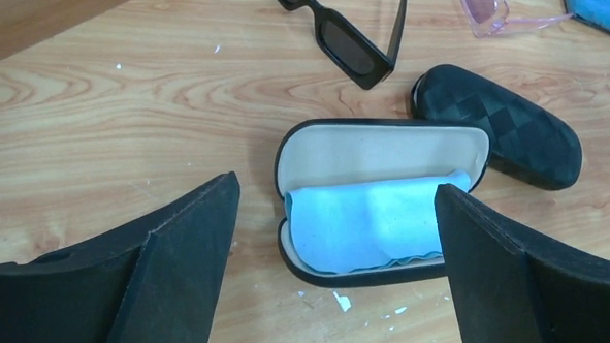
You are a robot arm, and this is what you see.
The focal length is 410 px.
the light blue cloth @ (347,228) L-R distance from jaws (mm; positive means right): +7
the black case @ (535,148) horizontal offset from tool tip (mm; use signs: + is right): +155
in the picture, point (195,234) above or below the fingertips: below
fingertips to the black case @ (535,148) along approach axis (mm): 120
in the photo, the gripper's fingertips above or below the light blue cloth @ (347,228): above
